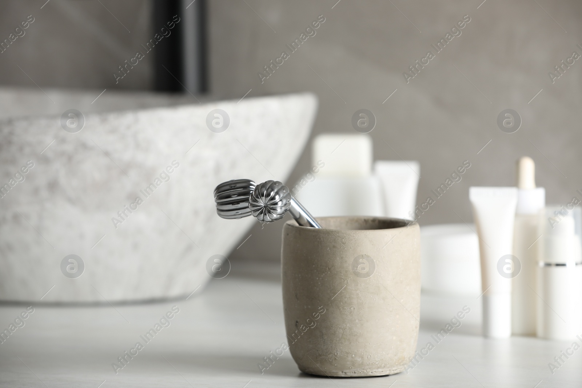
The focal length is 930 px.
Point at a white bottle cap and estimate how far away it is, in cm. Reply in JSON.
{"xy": [528, 188], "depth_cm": 65.7}
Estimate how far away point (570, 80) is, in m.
0.84
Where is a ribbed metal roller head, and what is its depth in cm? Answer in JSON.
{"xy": [270, 201], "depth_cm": 51.7}
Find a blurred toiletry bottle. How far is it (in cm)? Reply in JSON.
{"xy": [525, 247], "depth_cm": 64.7}
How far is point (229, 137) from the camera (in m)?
0.73
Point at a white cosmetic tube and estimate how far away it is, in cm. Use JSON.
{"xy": [496, 255], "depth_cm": 64.1}
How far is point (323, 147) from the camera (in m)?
0.82
